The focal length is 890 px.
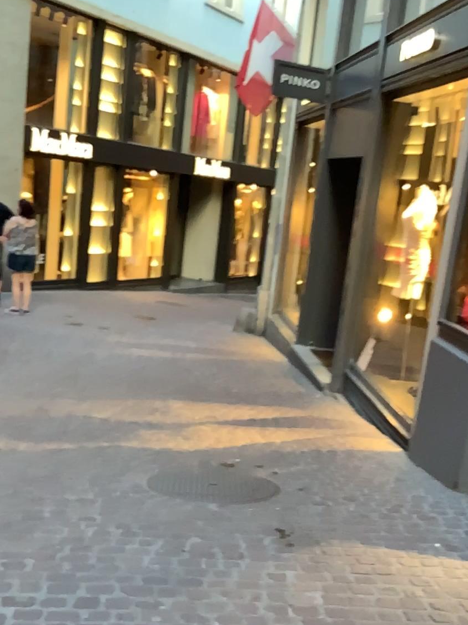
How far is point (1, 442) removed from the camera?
197 inches

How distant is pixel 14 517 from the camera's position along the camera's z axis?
12.4ft

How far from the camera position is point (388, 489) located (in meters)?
4.77

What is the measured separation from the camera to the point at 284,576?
10.9ft

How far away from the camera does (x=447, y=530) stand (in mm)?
4081

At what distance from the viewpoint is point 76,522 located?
12.4 feet
